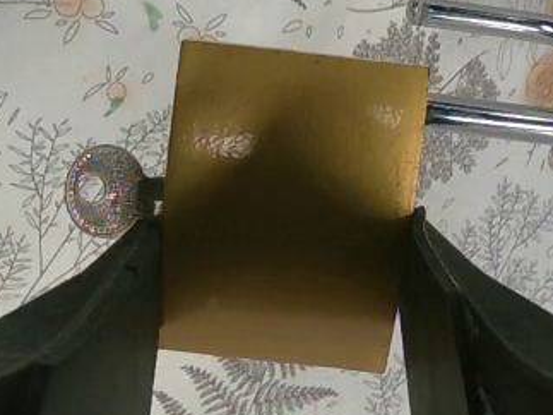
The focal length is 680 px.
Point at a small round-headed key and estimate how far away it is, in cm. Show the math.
Position in the image: (100, 192)
Edges: (100, 235), (108, 144)
Size in pixels = sqrt((108 - 100)^2 + (235 - 144)^2) = 91 px
True size: about 2.0 cm
Depth = focal length * true size / size in pixels = 680 * 2.0 / 91 = 14.9 cm
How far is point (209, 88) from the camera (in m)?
0.132
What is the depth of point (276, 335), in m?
0.139
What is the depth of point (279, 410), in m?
0.336
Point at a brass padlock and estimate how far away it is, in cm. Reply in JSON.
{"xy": [283, 206], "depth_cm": 13.4}
